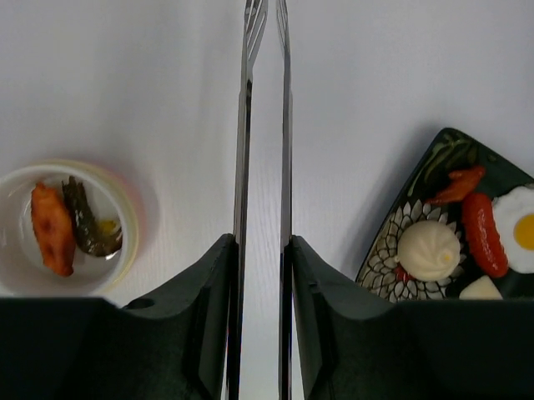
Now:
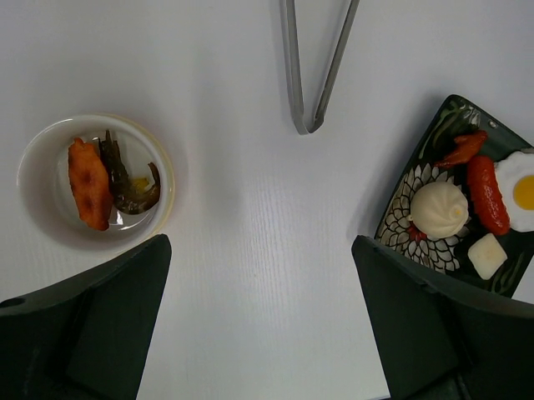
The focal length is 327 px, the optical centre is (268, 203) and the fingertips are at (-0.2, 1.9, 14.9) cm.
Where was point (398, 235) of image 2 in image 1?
[383, 276]
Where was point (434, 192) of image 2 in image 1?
[422, 233]
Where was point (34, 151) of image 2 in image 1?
out of view
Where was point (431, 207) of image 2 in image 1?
[418, 250]
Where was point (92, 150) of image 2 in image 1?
[52, 196]
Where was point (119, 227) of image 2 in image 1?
[87, 271]
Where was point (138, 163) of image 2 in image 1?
[104, 205]
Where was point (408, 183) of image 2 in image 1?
[395, 222]
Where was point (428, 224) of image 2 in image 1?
[414, 268]
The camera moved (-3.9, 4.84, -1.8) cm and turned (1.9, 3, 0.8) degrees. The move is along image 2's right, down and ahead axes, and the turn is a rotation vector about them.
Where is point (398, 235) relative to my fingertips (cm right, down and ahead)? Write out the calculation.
Match in image 1: (383, 276)
Lens distortion: small
With the camera's turn undone = (383, 276) rotated by (-1.9, -3, -0.8) degrees = (366, 285)
Shift in y = 285 - 235 = 50 px
Pixels from centre = 285 - 203 = 82 px
Depth = (focal length · move down - pixels from centre · move ahead) / shift = (327 · 4.84 - 82 · (-1.8)) / 50 = (1582.68 - (-147.6)) / 50 = 1730.28 / 50 = 34.6 cm
Right of the camera ≈ 13.9 cm
Down from the camera ≈ 3.5 cm
Offset = (right, down, depth) - fingertips = (13.9, 3.5, 34.6) - (-0.2, 1.9, 14.9) = (14.1, 1.6, 19.7) cm
Would the fingertips close on that exact spot? no
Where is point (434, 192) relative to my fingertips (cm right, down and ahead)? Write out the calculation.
Match in image 1: (422, 233)
Lens distortion: small
With the camera's turn undone = (422, 233) rotated by (-1.9, -3, -0.8) degrees = (403, 241)
Shift in y = 241 - 192 = 49 px
Pixels from centre = 241 - 203 = 38 px
Depth = (focal length · move down - pixels from centre · move ahead) / shift = (327 · 4.84 - 38 · (-1.8)) / 49 = (1582.68 - (-68.4)) / 49 = 1651.08 / 49 = 33.7 cm
Right of the camera ≈ 17.3 cm
Down from the camera ≈ -1.1 cm
Offset = (right, down, depth) - fingertips = (17.3, -1.1, 33.7) - (-0.2, 1.9, 14.9) = (17.5, -3.0, 18.8) cm
Would the fingertips close on that exact spot? no
